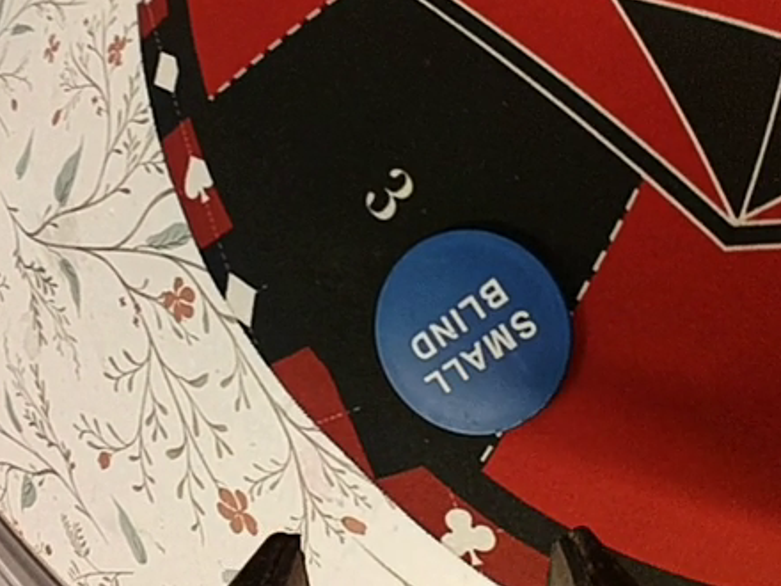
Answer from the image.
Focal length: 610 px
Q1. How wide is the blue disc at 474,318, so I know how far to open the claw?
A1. The span of the blue disc at 474,318 from edge to edge is 4.8 centimetres.

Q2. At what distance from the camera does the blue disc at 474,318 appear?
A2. The depth of the blue disc at 474,318 is 13.8 centimetres.

